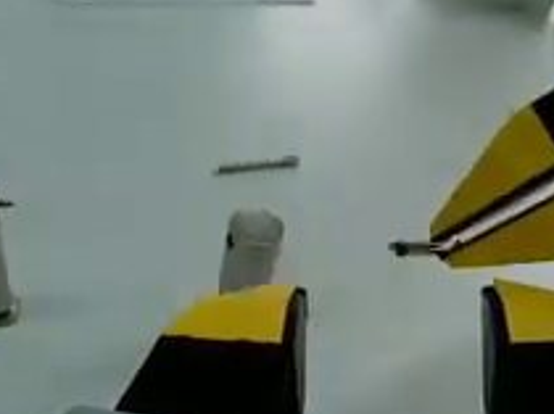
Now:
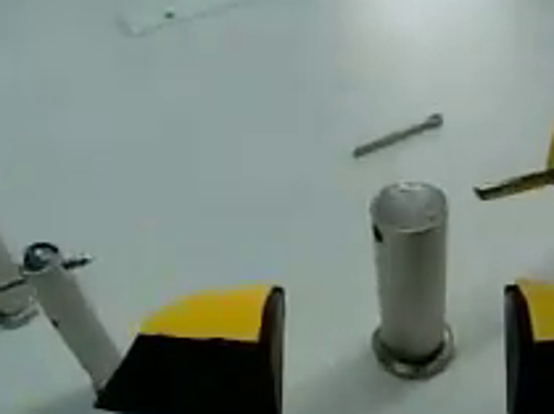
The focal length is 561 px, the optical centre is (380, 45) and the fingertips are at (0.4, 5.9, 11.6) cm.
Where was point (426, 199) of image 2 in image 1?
[269, 224]
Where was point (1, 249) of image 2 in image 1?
out of view
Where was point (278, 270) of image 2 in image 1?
[140, 250]
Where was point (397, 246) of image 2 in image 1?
[243, 254]
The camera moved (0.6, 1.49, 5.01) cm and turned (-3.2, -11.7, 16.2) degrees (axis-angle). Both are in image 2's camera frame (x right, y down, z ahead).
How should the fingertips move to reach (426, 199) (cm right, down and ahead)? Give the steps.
In image 1: (269, 224)
Lens distortion: small
Without the rotation = (269, 224) rotated by (3.2, 11.7, -16.2) degrees = (433, 196)
Disparity in x = 433 − 426 = 7 px, too small to triangulate
Depth by eye ≈ 13.7 cm
Right of the camera = (x − centre x) × depth / focal length = (426 − 380) × 13.7 / 561 = 1.1 cm
Down from the camera = (y − centre y) × depth / focal length = (199 − 45) × 13.7 / 561 = 3.8 cm
Offset = (right, down, depth) − fingertips = (1.1, 3.8, 13.7) − (0.4, 5.9, 11.6) = (0.7, -2.1, 2.1) cm
Between the fingers? no
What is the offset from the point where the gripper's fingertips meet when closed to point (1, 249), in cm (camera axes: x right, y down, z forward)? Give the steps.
In image 1: out of view, so can't triangulate
Depth by eye ≈ 15.9 cm
Right of the camera ≈ -13.8 cm
Down from the camera ≈ 7.4 cm
Offset = (right, down, depth) − fingertips = (-13.8, 7.4, 15.9) − (0.4, 5.9, 11.6) = (-14.2, 1.5, 4.3) cm
Between the fingers? no
